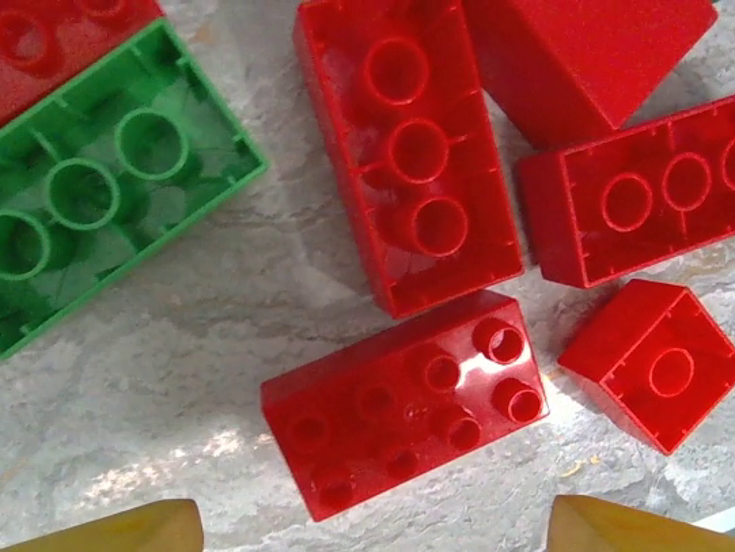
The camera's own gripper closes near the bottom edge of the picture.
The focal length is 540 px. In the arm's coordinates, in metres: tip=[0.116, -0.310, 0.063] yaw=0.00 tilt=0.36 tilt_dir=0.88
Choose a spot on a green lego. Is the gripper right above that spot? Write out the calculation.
Green lego: pixel (124, 157)
Spot straight below the gripper: (343, 461)
Error right in the picture ≈ -0.042 m
Error up in the picture ≈ 0.064 m
Picture right, in the arm's axes = (cos(yaw), sin(yaw)) = (cos(0.00), sin(0.00)) = (1.000, 0.000)
Picture up, in the arm's axes = (-sin(yaw), cos(yaw)) = (0.000, 1.000)
Move = error right · picture right + error up · picture up = -0.042 · (1.000, 0.000) + 0.064 · (0.000, 1.000) = (-0.042, 0.064) m
Target = tip + move = (0.116, -0.310) + (-0.042, 0.064) = (0.074, -0.246) m
Length of the move = √((-0.042)² + 0.064²) = 0.077 m
Lined up (within 0.02 m)? 0.077 ≥ 0.02, so no
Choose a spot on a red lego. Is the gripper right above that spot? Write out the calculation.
Red lego: pixel (378, 414)
Spot straight below the gripper: (343, 461)
Error right in the picture ≈ 0.008 m
Error up in the picture ≈ 0.010 m
Picture right, in the arm's axes = (cos(yaw), sin(yaw)) = (cos(0.00), sin(0.00)) = (1.000, 0.000)
Picture up, in the arm's axes = (-sin(yaw), cos(yaw)) = (0.000, 1.000)
Move = error right · picture right + error up · picture up = 0.008 · (1.000, 0.000) + 0.010 · (0.000, 1.000) = (0.008, 0.010) m
Target = tip + move = (0.116, -0.310) + (0.008, 0.010) = (0.124, -0.300) m
Length of the move = √(0.008² + 0.010²) = 0.013 m
Lined up (within 0.02 m)? 0.013 < 0.02, so yes
